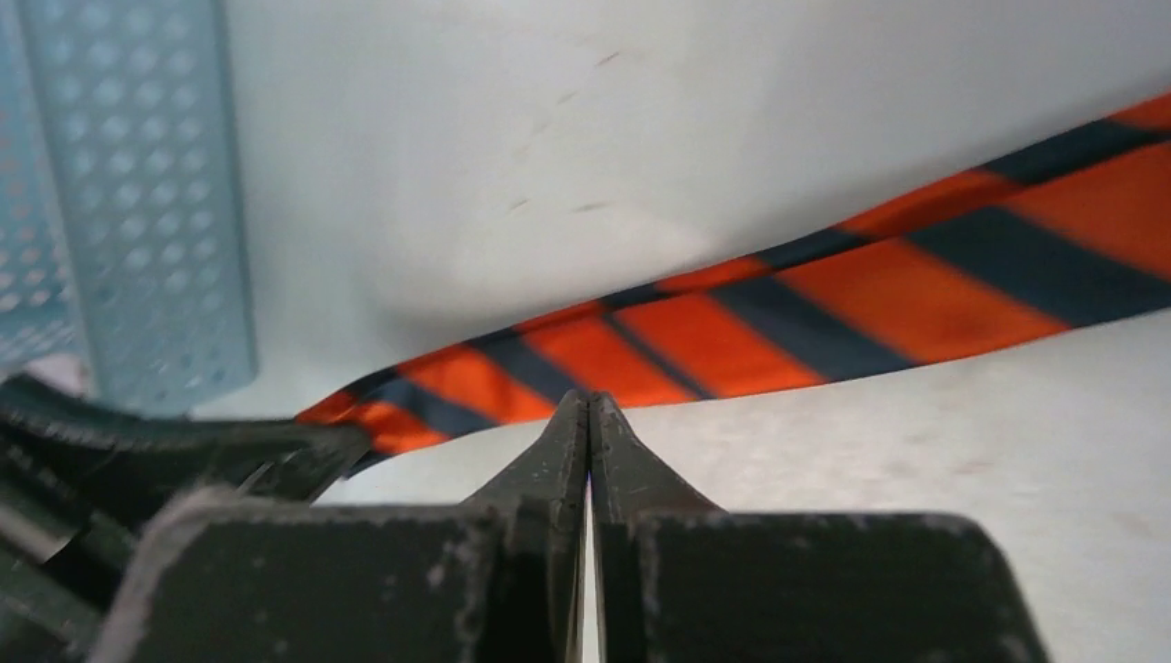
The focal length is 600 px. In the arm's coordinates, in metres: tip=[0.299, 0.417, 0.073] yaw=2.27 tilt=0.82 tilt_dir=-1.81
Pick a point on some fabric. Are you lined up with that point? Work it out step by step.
Fabric: pixel (1018, 254)
Where the gripper would land if it went straight down: (679, 350)
Offset right in the image ≈ 0.086 m
Offset up in the image ≈ 0.036 m
Image right, in the arm's axes = (cos(yaw), sin(yaw)) = (cos(2.27), sin(2.27)) = (-0.644, 0.765)
Image up, in the arm's axes = (-sin(yaw), cos(yaw)) = (-0.765, -0.644)
Move = offset right * image right + offset up * image up = 0.086 * (-0.644, 0.765) + 0.036 * (-0.765, -0.644) = (-0.083, 0.043) m
Target = tip + move = (0.299, 0.417) + (-0.083, 0.043) = (0.216, 0.460) m
Distance to move = sqrt((-0.083)^2 + 0.043^2) = 0.093 m
Lined up (within 0.02 m)? 0.093 >= 0.02, so no
